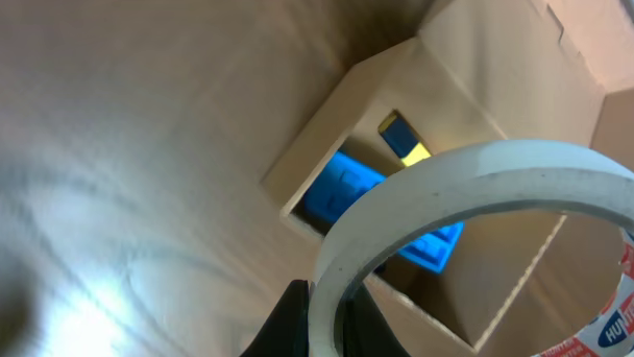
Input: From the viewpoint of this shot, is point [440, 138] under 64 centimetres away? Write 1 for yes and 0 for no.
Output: 1
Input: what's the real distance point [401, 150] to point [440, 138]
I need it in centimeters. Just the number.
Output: 5.1
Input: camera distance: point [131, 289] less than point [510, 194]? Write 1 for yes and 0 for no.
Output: 0
